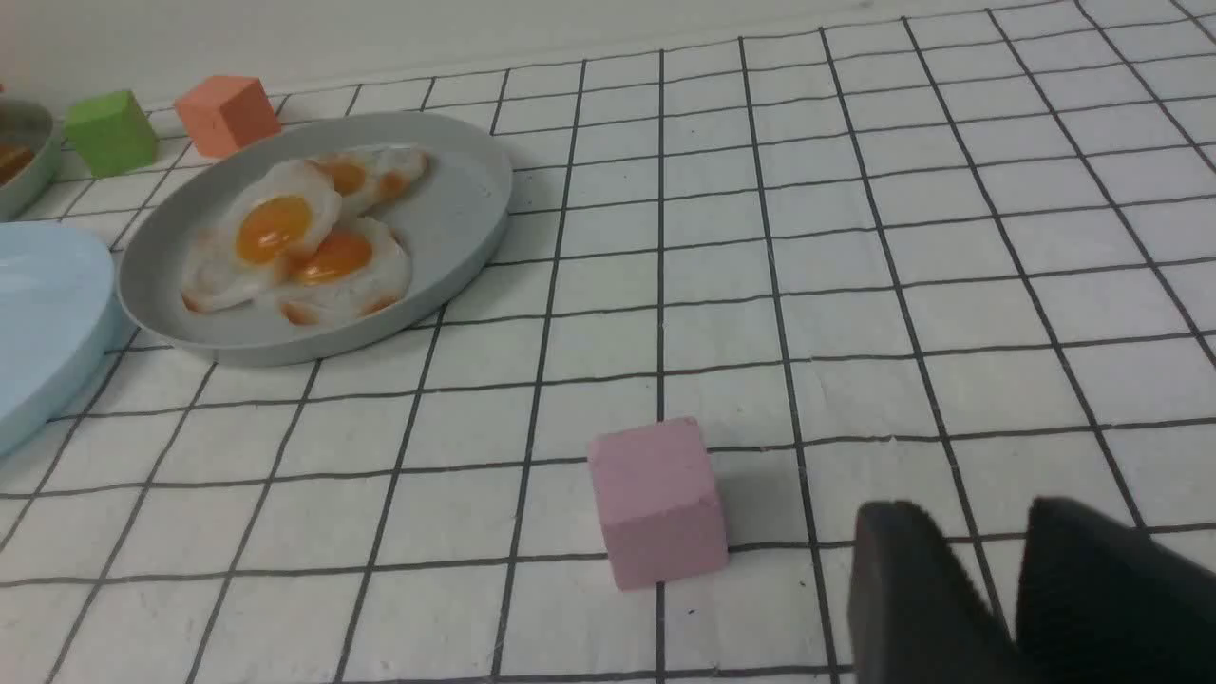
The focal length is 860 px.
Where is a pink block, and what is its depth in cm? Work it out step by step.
Location: (652, 473)
Opposite edges: (640, 428), (676, 579)
Span in the image = sqrt((676 - 640)**2 + (579 - 428)**2) = 155 px
Physical span ~ 4.7 cm
Depth = focal length * physical span / span in the image = 860 * 4.7 / 155 = 26.1 cm
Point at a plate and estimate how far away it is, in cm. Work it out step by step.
Location: (449, 217)
Opposite edges: (121, 301), (511, 181)
Span in the image = sqrt((511 - 121)**2 + (301 - 181)**2) = 408 px
Physical span ~ 18.5 cm
Depth = focal length * physical span / span in the image = 860 * 18.5 / 408 = 39.0 cm
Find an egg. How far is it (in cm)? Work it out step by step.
Location: (348, 281)
Opposite edges: (295, 323), (393, 239)
Span in the image = sqrt((393 - 295)**2 + (323 - 239)**2) = 129 px
Physical span ~ 6.2 cm
Depth = focal length * physical span / span in the image = 860 * 6.2 / 129 = 41.3 cm
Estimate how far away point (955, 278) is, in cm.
35.0
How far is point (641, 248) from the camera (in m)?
0.394
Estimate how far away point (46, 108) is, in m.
0.543
